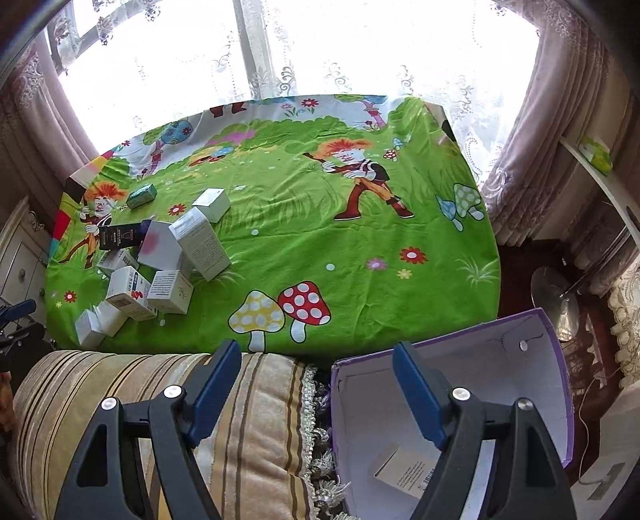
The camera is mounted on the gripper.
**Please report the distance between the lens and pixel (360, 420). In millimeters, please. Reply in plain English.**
In camera coordinates, pixel (360, 420) has a depth of 262 millimeters.

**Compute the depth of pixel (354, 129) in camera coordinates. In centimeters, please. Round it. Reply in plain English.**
Pixel (354, 129) appears at a camera distance of 49 centimeters.

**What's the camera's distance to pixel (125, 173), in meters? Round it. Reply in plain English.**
The estimated depth of pixel (125, 173) from the camera is 0.49 meters.

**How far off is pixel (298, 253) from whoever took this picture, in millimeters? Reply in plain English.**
From the lens, pixel (298, 253) is about 310 millimeters away.

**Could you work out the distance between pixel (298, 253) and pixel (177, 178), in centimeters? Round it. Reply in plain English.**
The 3D distance between pixel (298, 253) and pixel (177, 178) comes to 38 centimeters.

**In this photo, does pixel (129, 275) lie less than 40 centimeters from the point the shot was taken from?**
yes

